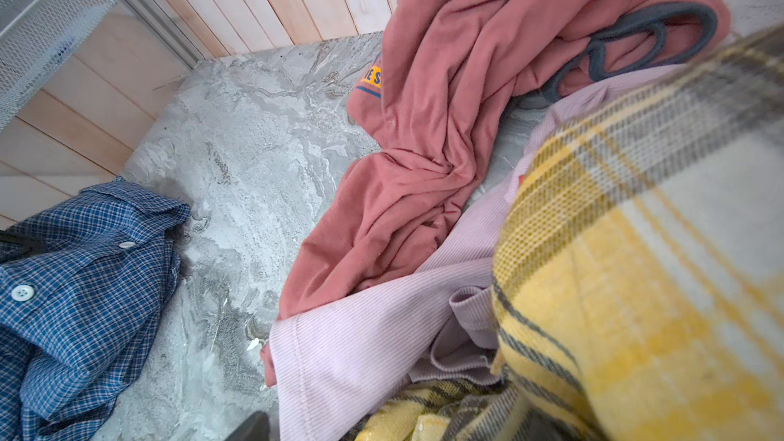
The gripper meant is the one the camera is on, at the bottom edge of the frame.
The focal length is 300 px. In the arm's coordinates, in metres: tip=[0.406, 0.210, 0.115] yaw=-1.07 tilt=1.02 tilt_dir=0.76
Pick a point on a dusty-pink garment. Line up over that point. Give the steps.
Dusty-pink garment: at (349, 351)
Going straight down, the gripper lands at: (446, 427)
Gap right in the picture ≈ -0.043 m
Gap up in the picture ≈ 0.032 m
Picture right, in the arm's axes = (cos(yaw), sin(yaw)) = (cos(-1.07), sin(-1.07)) = (0.480, -0.877)
Picture up, in the arm's axes = (-sin(yaw), cos(yaw)) = (0.877, 0.480)
Move = gap right × picture right + gap up × picture up = -0.043 × (0.480, -0.877) + 0.032 × (0.877, 0.480) = (0.007, 0.053) m
New position = tip + move = (0.406, 0.210) + (0.007, 0.053) = (0.413, 0.263) m
Distance to move = √(0.007² + 0.053²) = 0.053 m
Lined up already (within 0.02 m)? 0.053 ≥ 0.02, so no
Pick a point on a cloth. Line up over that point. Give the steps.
Cloth: at (69, 341)
Going straight down, the gripper lands at: (446, 427)
Gap right in the picture ≈ -0.318 m
Gap up in the picture ≈ 0.062 m
Picture right, in the arm's axes = (cos(yaw), sin(yaw)) = (cos(-1.07), sin(-1.07)) = (0.480, -0.877)
Picture up, in the arm's axes = (-sin(yaw), cos(yaw)) = (0.877, 0.480)
Move = gap right × picture right + gap up × picture up = -0.318 × (0.480, -0.877) + 0.062 × (0.877, 0.480) = (-0.098, 0.309) m
New position = tip + move = (0.406, 0.210) + (-0.098, 0.309) = (0.308, 0.519) m
Distance to move = √((-0.098)² + 0.309²) = 0.324 m
Lined up already (within 0.02 m)? 0.324 ≥ 0.02, so no
